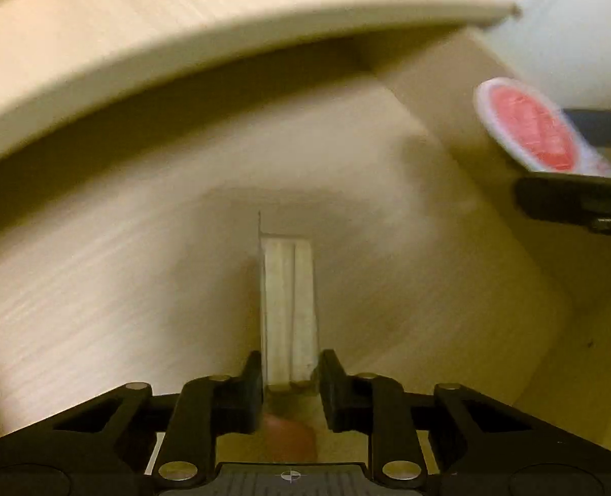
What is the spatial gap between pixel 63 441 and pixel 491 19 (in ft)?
1.086

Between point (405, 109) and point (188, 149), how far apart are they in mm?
183

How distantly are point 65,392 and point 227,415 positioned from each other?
11.9 centimetres

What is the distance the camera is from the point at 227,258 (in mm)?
205

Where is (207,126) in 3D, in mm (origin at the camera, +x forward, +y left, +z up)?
(238, 63, 81)

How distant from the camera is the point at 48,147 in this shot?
19.8 centimetres

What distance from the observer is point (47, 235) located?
7.02 inches

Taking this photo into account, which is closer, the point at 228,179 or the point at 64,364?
the point at 64,364

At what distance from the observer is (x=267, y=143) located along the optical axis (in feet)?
0.803

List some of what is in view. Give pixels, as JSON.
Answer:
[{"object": "open drawer", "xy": [86, 264]}]

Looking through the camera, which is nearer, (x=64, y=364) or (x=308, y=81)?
(x=64, y=364)

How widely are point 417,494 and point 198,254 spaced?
0.564 ft

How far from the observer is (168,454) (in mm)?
62

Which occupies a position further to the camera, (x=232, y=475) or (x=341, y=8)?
(x=341, y=8)

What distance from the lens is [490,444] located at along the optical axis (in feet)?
0.206

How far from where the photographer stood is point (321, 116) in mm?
270

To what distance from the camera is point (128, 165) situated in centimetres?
21.0

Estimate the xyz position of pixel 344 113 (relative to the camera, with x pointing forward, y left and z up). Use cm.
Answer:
(27.8, -3.0, 10.2)
